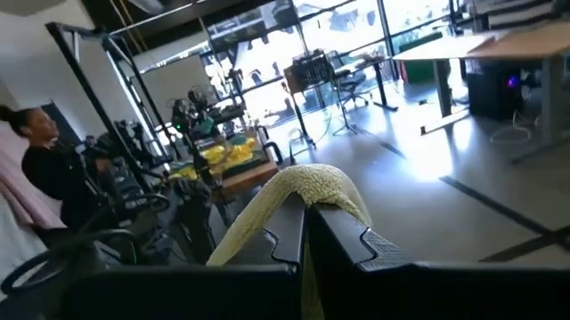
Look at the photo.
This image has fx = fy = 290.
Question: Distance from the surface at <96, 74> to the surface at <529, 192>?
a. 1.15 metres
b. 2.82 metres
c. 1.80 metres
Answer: b

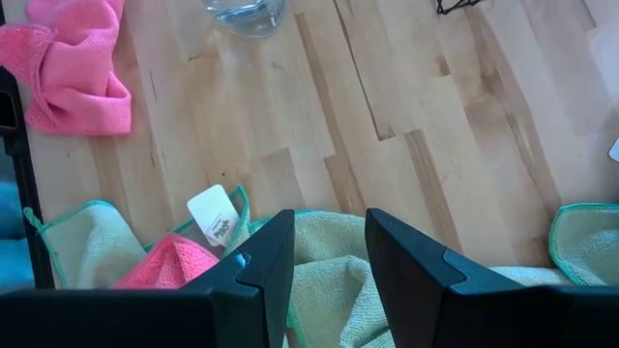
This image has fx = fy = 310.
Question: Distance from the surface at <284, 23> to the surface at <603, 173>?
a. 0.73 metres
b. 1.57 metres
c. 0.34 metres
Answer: c

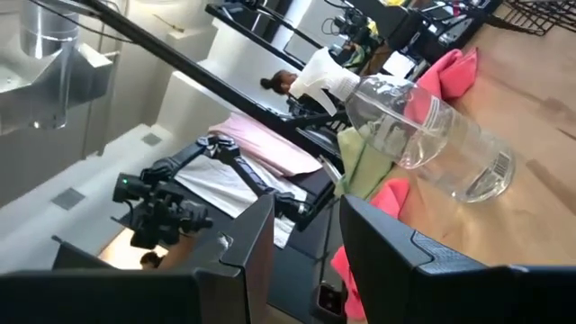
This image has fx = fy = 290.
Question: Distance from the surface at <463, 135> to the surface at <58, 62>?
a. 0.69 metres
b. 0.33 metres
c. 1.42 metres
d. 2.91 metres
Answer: d

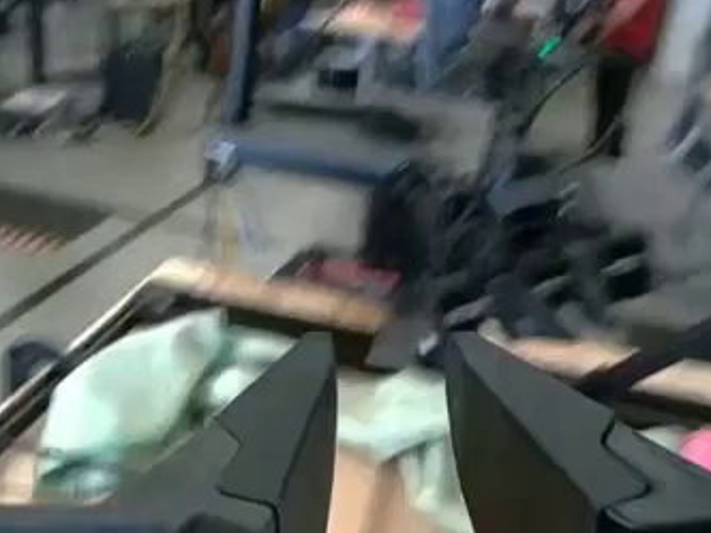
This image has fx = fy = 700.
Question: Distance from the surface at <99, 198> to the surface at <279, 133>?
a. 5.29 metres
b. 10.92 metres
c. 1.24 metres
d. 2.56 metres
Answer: d

